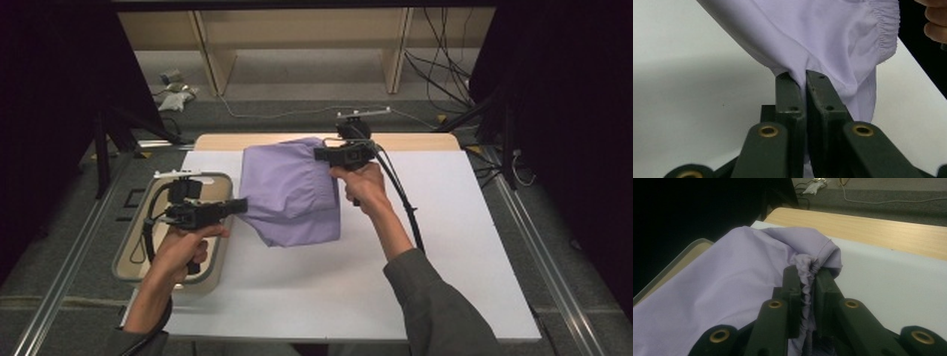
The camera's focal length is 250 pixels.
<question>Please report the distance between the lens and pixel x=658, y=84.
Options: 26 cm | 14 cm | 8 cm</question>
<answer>26 cm</answer>
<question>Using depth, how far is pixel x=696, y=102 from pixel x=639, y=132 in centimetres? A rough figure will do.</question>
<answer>6 cm</answer>
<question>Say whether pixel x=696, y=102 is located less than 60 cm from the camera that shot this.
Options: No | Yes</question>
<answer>Yes</answer>
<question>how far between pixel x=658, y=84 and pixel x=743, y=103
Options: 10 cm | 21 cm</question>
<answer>10 cm</answer>
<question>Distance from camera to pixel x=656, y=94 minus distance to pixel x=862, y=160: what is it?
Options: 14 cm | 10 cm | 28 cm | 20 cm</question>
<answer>20 cm</answer>
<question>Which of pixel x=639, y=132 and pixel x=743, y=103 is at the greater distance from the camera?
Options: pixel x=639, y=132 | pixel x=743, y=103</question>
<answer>pixel x=743, y=103</answer>
